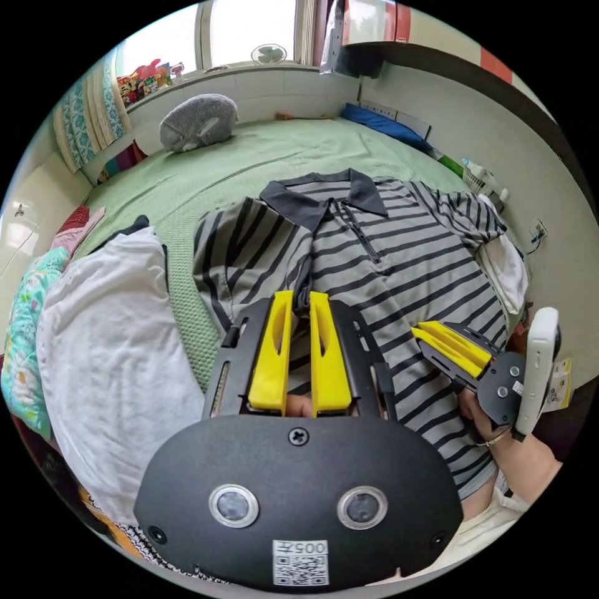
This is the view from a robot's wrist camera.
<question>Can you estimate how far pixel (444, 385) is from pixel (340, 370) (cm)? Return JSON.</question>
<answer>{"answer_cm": 23.3}</answer>
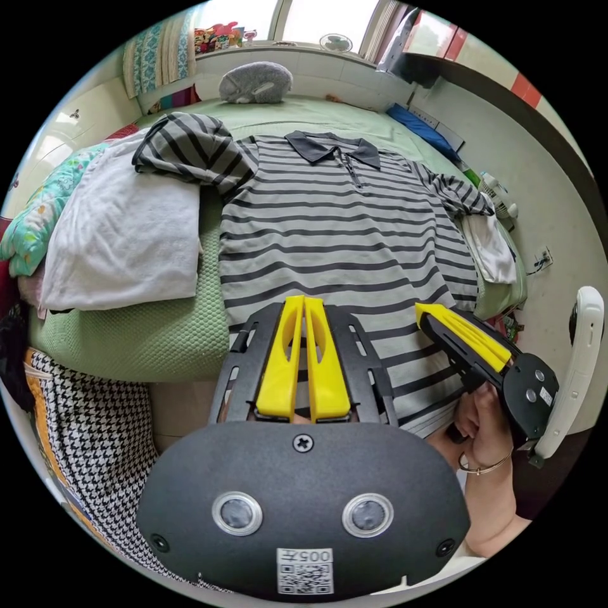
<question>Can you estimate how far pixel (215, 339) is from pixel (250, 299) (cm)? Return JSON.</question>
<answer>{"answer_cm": 6.9}</answer>
